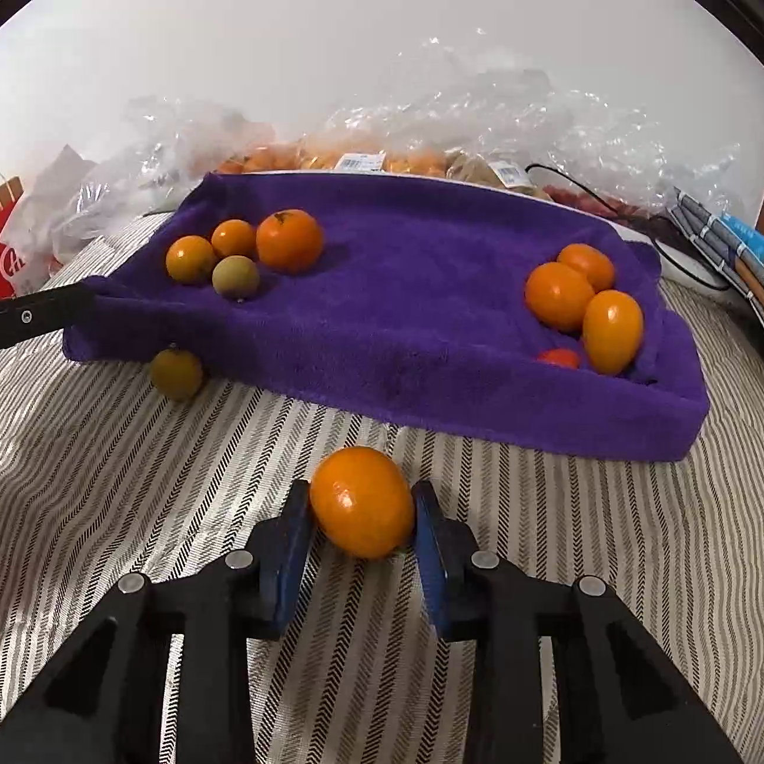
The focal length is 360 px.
Any idea how wide the orange is? No need to be exact. Reply in plain English. -> Close to 3 centimeters.
Which one is more distant from the lens: the striped bedcover or the orange? Reply in plain English. -> It would be the striped bedcover.
If I'm looking through this camera, how far away is the purple towel? No need to be exact. Reply in plain English. -> I'd say 18 centimeters.
Please compute the straight-line distance between the purple towel at (414, 318) and the greenish fruit at (177, 374). No need to be exact. Reply in plain English. -> Close to 12 centimeters.
How far do you reckon the orange at (362, 501) is from the striped bedcover at (61, 500)? No need to be exact. Reply in plain English. -> Looks like 14 centimeters.
